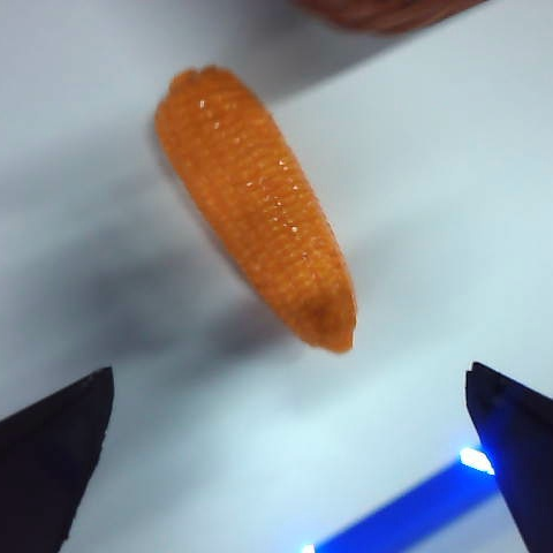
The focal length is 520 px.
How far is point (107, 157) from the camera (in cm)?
25.8
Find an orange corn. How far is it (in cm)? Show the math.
Position in the image: (256, 204)
Opposite edges: (180, 73), (347, 350)
Size in pixels = √((347 - 180)² + (350 - 73)²) = 323 px
Physical size ≈ 14.1 cm
Depth = focal length · physical size / size in pixels = 520 · 14.1 / 323 = 22.7 cm
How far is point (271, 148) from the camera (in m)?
0.220
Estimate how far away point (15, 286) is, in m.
0.244
